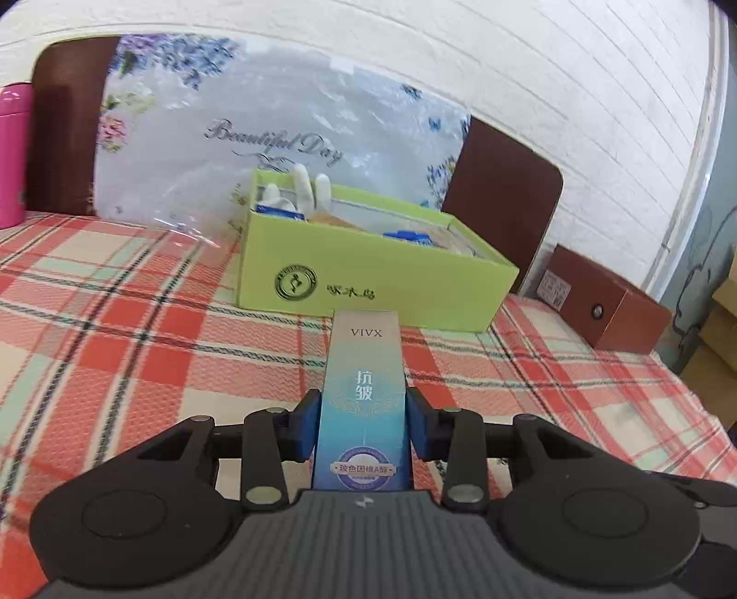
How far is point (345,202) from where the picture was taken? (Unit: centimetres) About 40.5 centimetres from the camera.
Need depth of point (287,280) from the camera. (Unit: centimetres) I'd estimate 27.6 centimetres.
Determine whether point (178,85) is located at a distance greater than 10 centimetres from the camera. Yes
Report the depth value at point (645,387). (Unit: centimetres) Point (645,387) sits about 41.8 centimetres away.
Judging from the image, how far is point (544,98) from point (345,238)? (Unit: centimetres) Best guess: 43.9 centimetres.
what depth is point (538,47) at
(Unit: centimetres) Point (538,47) sits about 36.2 centimetres away.
